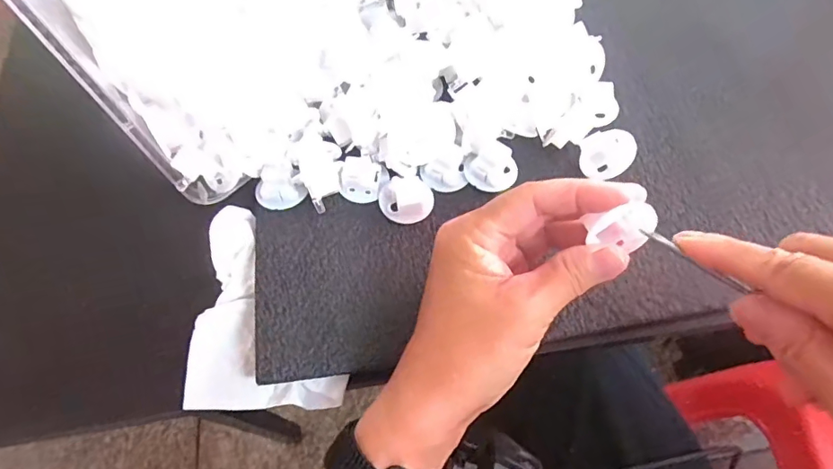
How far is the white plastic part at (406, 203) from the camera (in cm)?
30.6
